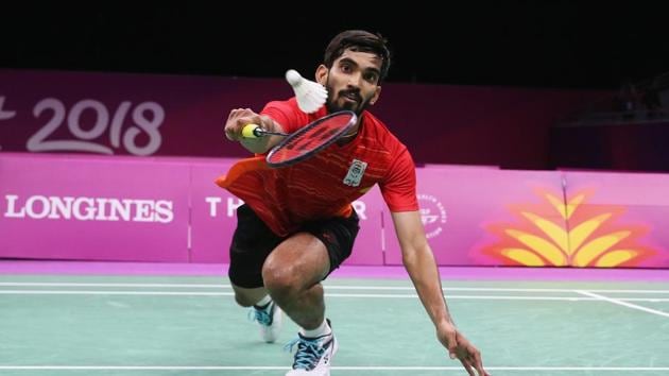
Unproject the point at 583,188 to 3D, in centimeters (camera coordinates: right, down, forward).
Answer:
(238, 1, 812)

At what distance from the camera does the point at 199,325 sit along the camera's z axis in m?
4.83

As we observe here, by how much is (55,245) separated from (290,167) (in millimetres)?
4736

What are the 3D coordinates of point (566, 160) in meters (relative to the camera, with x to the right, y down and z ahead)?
(4.10, -0.48, 14.98)

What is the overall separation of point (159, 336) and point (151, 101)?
10039 mm

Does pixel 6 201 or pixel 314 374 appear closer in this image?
pixel 314 374

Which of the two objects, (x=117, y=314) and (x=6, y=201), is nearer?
(x=117, y=314)

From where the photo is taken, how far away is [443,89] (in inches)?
586

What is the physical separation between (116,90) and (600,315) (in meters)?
10.2

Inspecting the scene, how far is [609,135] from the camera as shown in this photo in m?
14.5

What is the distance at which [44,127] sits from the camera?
44.9 ft

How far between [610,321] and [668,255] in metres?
3.31

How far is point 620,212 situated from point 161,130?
830 centimetres

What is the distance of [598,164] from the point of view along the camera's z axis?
48.4 ft

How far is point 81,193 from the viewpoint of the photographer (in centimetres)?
755

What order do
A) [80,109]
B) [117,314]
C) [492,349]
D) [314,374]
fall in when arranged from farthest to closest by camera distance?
[80,109]
[117,314]
[492,349]
[314,374]

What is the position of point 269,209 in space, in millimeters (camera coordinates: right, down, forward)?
(-281, 94, 3646)

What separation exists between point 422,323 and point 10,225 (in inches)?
165

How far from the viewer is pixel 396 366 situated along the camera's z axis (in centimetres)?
388

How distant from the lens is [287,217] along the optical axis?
3656mm

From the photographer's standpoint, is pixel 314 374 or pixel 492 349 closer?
pixel 314 374

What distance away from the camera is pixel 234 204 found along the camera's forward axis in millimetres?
7680

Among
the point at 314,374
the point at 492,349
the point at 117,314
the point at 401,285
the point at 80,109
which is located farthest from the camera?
the point at 80,109
